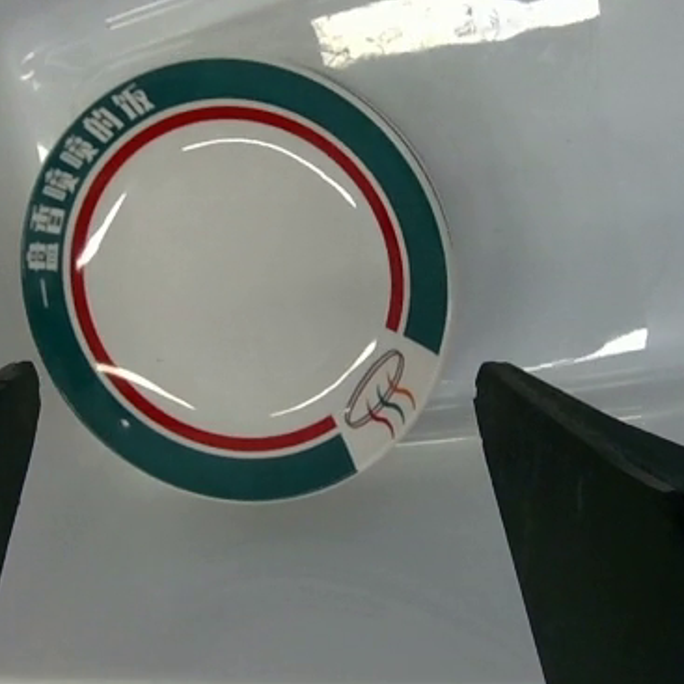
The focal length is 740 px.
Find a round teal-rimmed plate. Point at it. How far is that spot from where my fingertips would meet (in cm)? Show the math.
Where the fingertips would meet: at (252, 381), depth ≈ 14.9 cm
Round teal-rimmed plate: at (235, 241), depth ≈ 34.5 cm
Forward = object depth - fingertip depth = 34.5 - 14.9 = 19.6 cm
Right of the fingertips ≈ -1.0 cm
Down from the fingertips ≈ -3.5 cm
Straight-line distance = √(forward² + right² + down²) = √(19.6² + (-1.0)² + (-3.5)²) = 19.9 cm
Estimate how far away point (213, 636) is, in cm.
28.4
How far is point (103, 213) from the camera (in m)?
0.34
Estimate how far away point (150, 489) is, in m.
0.41
